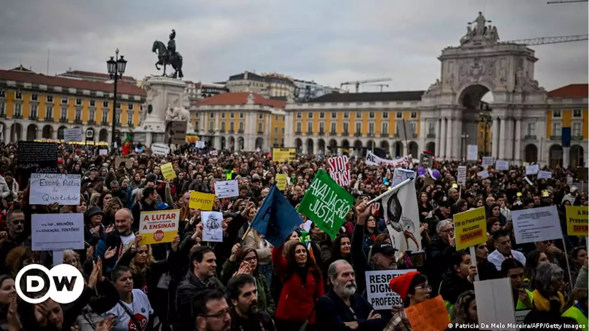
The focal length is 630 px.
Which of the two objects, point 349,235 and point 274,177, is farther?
point 274,177

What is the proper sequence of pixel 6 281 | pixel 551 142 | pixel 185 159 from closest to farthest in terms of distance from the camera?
pixel 6 281
pixel 185 159
pixel 551 142

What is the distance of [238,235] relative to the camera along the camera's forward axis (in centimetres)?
832

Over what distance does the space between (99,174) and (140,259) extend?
9.58 m

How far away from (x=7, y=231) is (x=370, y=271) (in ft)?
14.8

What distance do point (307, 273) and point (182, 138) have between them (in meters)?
24.3

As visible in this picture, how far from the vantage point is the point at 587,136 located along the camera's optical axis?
71.0 meters

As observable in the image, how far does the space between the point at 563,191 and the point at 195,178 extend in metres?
10.4

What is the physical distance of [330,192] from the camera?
24.0 feet

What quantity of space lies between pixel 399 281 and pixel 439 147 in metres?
73.6

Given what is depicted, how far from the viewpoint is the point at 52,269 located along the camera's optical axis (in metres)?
5.40

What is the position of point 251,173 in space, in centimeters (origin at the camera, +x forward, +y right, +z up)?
(2059, -139, -25)

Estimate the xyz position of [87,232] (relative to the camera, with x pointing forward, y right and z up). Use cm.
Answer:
(812, -266, -86)

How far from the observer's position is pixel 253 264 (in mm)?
5906

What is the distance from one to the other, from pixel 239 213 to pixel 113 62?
1865cm

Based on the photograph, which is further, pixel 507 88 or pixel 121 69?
pixel 507 88

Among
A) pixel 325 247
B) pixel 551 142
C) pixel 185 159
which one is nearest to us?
pixel 325 247

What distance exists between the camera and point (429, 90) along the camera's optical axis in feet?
262

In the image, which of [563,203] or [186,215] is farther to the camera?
[563,203]

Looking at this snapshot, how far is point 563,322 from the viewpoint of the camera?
15.2 ft

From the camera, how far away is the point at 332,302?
5.01m

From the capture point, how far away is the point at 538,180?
23.2 meters

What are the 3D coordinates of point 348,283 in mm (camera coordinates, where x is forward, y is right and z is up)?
(5062, 430, -950)
